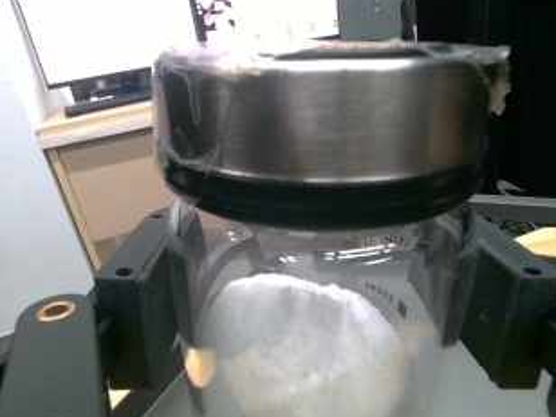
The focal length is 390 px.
pixel of the metal lid: (325, 127)
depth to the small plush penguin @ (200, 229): small plush penguin not visible
